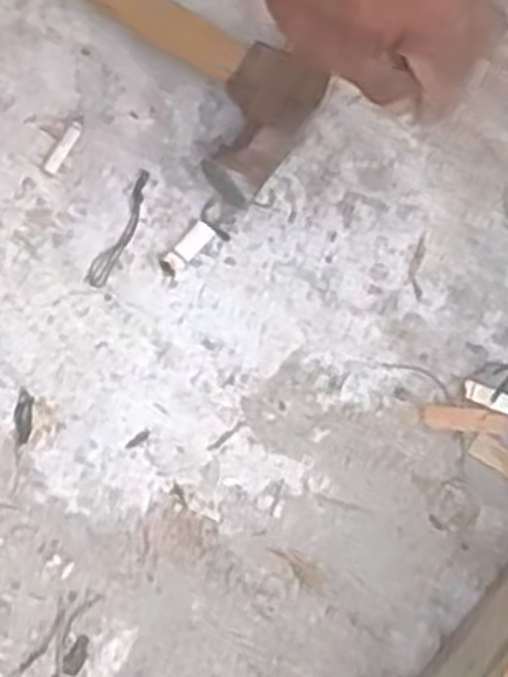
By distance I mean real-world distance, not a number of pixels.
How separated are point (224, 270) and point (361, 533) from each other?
0.472ft

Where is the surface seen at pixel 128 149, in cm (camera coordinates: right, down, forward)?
(-6.5, -9.8, 51.9)

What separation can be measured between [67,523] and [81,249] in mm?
135

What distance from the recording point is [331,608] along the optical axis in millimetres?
497

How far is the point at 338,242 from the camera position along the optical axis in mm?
522

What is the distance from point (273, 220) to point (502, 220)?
0.117 metres

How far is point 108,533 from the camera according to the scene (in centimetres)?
49.4

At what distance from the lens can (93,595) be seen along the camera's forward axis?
490mm

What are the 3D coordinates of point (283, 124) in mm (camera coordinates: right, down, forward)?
(15, -106, 500)

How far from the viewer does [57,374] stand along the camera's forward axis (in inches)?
19.78

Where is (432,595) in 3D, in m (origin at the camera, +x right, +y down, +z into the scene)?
(0.083, 0.120, 0.500)

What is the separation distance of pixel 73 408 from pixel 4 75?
17.9 cm

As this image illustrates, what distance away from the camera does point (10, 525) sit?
491 mm

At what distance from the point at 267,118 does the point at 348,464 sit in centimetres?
17.5

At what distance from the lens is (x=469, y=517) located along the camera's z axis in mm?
504

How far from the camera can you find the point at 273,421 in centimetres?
50.8

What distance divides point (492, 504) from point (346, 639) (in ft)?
0.310

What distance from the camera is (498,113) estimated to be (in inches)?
21.06
